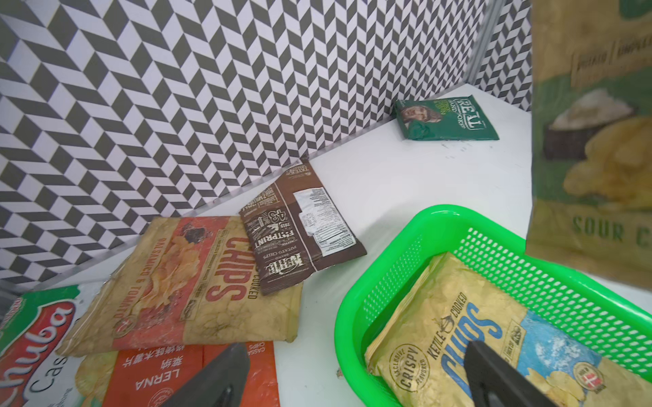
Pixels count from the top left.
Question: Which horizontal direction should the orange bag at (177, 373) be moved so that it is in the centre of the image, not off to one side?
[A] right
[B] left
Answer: [A] right

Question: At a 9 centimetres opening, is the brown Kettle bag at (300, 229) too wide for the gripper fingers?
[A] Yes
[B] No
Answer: [A] Yes

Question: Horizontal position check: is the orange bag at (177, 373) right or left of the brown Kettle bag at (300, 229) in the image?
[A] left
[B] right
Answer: [A] left

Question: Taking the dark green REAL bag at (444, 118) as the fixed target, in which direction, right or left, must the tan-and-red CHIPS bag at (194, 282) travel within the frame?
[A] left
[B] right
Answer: [B] right

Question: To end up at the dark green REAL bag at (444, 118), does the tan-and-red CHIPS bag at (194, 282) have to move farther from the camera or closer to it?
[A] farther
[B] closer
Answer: [A] farther

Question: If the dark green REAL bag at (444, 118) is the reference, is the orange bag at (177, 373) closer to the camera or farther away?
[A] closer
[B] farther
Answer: [A] closer

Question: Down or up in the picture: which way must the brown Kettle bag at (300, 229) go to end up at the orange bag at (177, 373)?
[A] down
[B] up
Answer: [A] down

